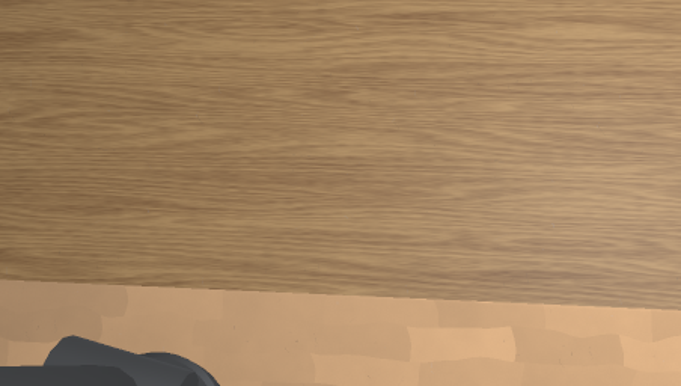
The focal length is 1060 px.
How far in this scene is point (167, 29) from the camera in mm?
1483

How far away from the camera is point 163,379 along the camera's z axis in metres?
0.573

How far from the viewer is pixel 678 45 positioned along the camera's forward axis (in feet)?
4.665

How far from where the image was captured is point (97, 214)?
141.9cm

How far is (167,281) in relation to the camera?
1.388 meters
